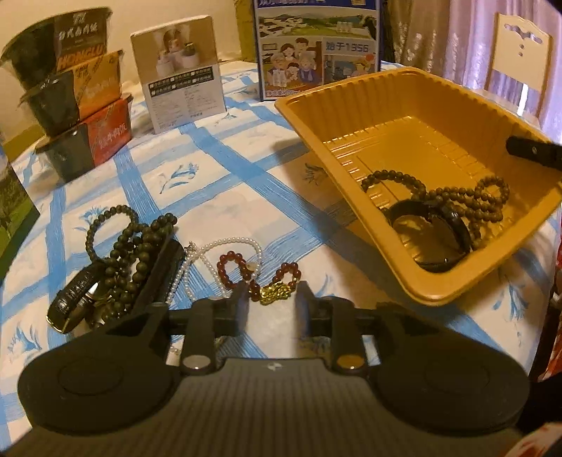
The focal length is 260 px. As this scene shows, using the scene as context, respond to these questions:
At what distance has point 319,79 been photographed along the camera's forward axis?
419mm

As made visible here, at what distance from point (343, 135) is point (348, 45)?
212 millimetres

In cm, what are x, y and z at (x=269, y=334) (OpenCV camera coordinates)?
(-0.2, 6.6, 14.7)

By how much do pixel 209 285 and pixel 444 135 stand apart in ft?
1.005

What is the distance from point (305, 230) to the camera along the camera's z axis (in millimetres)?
210

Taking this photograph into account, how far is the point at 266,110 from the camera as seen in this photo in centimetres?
41.3

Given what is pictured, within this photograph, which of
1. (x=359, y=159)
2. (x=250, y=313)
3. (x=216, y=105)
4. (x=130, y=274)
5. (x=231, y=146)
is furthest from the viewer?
(x=216, y=105)

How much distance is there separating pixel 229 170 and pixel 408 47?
1818 mm

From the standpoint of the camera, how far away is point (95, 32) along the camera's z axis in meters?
0.244

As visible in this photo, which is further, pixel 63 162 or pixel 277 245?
pixel 63 162

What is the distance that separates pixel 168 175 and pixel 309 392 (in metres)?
0.290

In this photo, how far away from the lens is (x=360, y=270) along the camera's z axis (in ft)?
0.577

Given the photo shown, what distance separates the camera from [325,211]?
224 mm

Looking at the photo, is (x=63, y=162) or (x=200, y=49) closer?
(x=63, y=162)

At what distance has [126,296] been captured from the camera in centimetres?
14.7

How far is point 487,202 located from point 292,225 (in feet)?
0.594

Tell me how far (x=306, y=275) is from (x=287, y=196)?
89mm

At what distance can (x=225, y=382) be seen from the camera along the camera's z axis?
53 millimetres

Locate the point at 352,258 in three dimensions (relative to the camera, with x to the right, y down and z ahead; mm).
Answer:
(58, 26, 185)

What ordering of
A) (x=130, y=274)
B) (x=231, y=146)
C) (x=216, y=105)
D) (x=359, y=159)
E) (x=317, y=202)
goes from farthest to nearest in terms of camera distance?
(x=216, y=105) > (x=231, y=146) > (x=359, y=159) > (x=317, y=202) > (x=130, y=274)

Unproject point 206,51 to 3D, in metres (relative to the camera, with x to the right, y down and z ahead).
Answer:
(-0.108, -0.275, 0.346)

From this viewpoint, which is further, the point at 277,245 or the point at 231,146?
the point at 231,146

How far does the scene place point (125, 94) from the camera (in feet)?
1.232
